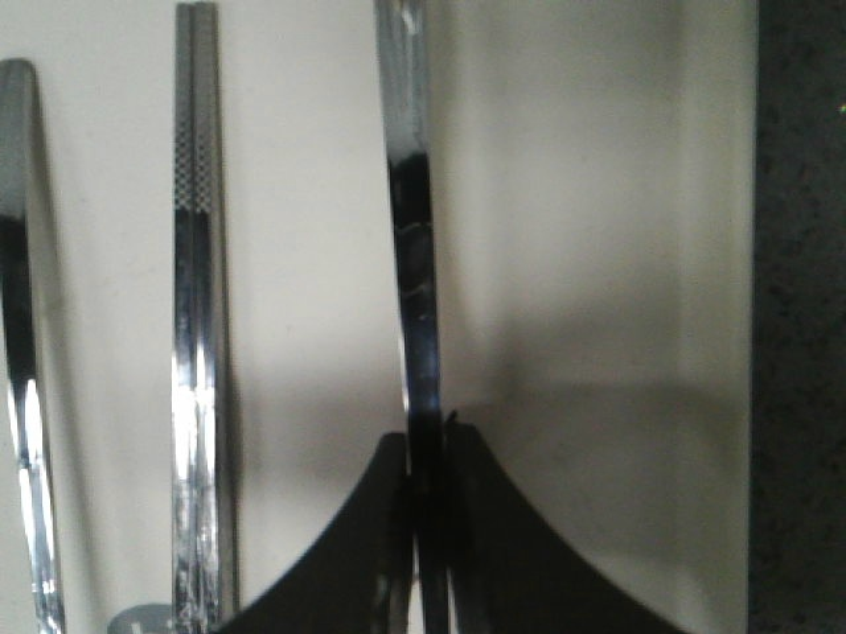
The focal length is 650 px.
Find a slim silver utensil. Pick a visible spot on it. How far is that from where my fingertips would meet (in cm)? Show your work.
Where the fingertips would meet: at (435, 480), depth ≈ 11.7 cm
Slim silver utensil: at (204, 534), depth ≈ 14.0 cm
Ahead = object depth - fingertip depth = 14.0 - 11.7 = 2.3 cm
Right of the fingertips ≈ -4.9 cm
Down from the fingertips ≈ 1.8 cm
Straight-line distance = sqrt(ahead^2 + right^2 + down^2) = sqrt(2.3^2 + (-4.9)^2 + 1.8^2) = 5.7 cm
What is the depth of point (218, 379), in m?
0.14
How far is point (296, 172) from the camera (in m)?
0.13
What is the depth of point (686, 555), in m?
0.12
